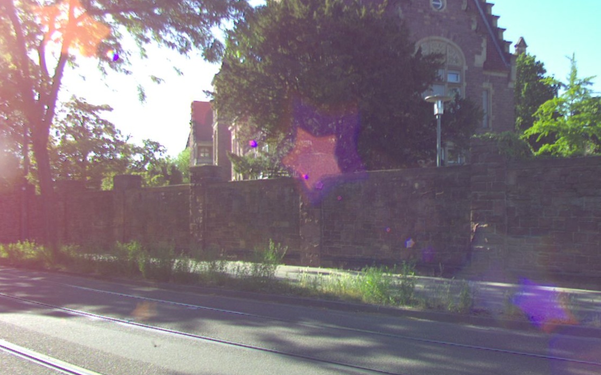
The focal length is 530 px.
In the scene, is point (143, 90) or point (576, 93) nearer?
point (143, 90)

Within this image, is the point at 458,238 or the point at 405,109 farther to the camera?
the point at 405,109

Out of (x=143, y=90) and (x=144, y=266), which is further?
(x=143, y=90)

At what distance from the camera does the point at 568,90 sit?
137 ft

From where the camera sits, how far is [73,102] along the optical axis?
46.3 metres

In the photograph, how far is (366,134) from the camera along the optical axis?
21.1 meters

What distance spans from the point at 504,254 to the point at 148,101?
1514 centimetres

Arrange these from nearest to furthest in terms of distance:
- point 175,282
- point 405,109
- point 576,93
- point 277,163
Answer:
1. point 175,282
2. point 405,109
3. point 277,163
4. point 576,93

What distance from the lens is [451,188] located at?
1074cm

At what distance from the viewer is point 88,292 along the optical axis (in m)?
11.3

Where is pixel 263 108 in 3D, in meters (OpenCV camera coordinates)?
(-1.24, -2.64, 18.74)

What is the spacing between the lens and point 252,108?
69.2 feet

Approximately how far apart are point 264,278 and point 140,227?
10601 millimetres

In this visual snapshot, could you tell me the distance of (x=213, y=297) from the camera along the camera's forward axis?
33.7ft

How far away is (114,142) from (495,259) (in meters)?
43.1

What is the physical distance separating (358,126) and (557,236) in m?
8.88

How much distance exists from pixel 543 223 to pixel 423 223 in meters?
2.57

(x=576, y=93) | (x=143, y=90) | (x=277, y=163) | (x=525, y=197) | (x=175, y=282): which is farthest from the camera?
(x=576, y=93)

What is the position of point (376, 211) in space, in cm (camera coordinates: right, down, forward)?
(176, 53, 1209)

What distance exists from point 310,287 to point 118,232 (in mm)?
12651

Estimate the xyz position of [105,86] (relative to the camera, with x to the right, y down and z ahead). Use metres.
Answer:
(-7.25, -3.70, 21.20)

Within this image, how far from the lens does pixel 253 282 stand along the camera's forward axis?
10.3m

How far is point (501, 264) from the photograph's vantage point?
984cm
